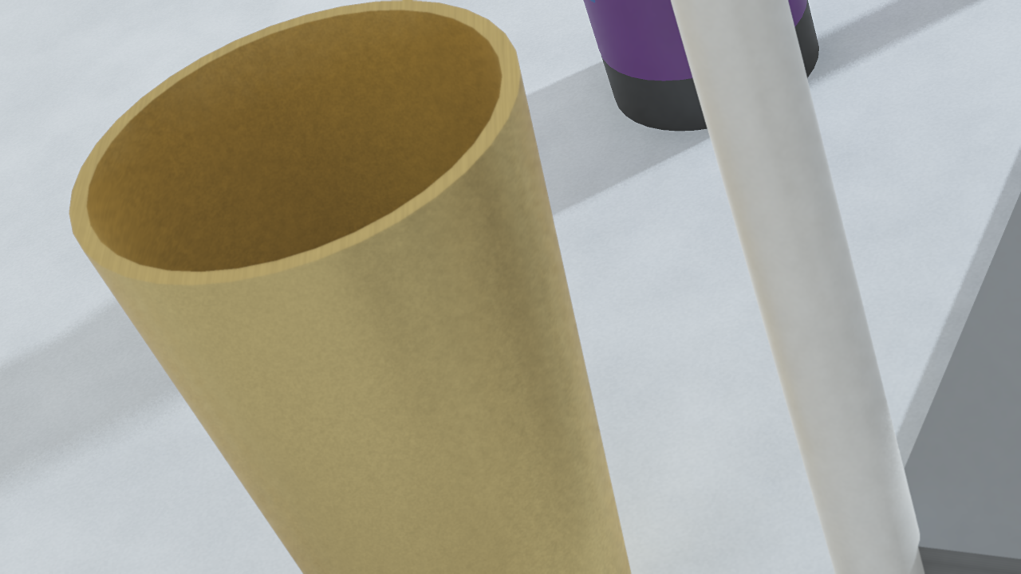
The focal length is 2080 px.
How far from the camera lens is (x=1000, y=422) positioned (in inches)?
14.73

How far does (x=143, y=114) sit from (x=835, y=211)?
11.8 centimetres

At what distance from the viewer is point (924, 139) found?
47.3cm

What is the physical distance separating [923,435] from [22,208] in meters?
0.29

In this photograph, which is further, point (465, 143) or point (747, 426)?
point (747, 426)

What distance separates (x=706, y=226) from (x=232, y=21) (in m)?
0.21

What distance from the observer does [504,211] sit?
0.32m

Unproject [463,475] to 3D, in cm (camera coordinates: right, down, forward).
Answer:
(-0.7, 3.0, 33.3)

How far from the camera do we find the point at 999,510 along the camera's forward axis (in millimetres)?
357

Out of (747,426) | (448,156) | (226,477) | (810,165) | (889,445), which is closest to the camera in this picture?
(810,165)

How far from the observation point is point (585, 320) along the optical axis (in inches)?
18.00

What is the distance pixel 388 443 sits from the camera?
324mm

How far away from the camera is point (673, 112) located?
0.50 m

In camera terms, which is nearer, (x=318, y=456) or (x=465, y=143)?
(x=318, y=456)

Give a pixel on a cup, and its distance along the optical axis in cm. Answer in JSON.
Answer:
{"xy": [379, 332], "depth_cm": 30.9}

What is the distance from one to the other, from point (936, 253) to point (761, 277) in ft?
0.43

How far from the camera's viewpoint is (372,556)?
34.3 cm

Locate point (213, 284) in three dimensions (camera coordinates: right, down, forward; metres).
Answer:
(-0.043, 0.000, 0.301)
